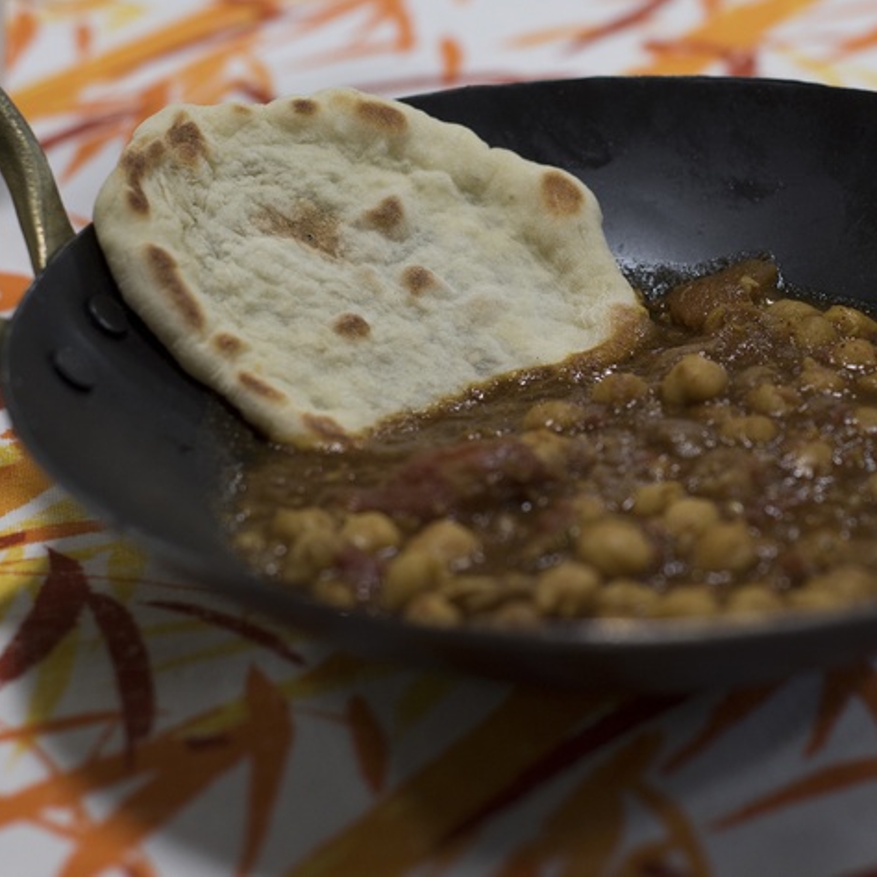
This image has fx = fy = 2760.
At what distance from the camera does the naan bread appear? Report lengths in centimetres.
57.6
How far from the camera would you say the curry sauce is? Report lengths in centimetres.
52.3
